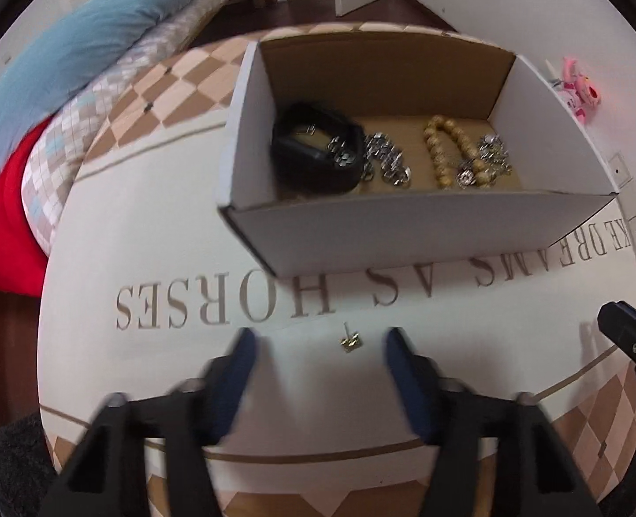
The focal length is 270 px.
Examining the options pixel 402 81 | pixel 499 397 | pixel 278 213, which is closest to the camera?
pixel 278 213

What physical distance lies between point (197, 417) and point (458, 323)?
127 mm

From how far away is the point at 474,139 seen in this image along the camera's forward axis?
0.543ft

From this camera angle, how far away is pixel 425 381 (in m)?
0.08

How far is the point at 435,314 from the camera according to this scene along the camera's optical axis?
12.9 cm

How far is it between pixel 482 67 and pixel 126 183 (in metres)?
0.29

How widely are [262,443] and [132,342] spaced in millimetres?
100

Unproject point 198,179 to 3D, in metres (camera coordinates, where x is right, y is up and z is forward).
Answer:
(-0.084, 0.056, 0.173)

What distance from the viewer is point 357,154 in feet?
0.46

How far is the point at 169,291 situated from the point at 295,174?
0.10m

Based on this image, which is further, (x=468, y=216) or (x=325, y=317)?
(x=325, y=317)

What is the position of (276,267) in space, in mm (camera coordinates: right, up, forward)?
(-20, -5, 128)

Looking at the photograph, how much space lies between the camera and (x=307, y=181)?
0.14m

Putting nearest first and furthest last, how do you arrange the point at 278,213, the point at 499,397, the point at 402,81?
the point at 278,213, the point at 499,397, the point at 402,81

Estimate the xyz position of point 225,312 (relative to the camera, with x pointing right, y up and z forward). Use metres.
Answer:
(-0.050, -0.029, 0.139)

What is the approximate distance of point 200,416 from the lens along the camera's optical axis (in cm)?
6.4

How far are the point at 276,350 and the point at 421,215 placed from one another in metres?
0.09

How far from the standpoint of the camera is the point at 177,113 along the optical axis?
0.21 m

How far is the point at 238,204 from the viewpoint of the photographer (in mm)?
81

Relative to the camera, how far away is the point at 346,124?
0.15m

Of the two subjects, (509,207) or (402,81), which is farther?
(402,81)

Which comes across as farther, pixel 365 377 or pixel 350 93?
pixel 350 93

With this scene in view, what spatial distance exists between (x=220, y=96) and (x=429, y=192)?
224mm
